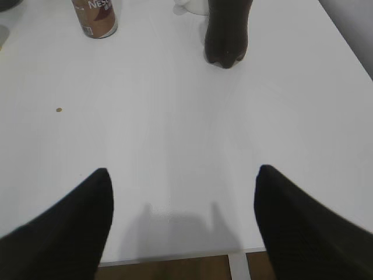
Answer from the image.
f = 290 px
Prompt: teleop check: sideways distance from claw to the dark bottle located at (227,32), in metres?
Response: right 0.058 metres

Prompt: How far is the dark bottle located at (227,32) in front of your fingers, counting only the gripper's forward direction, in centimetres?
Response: 26.8 centimetres

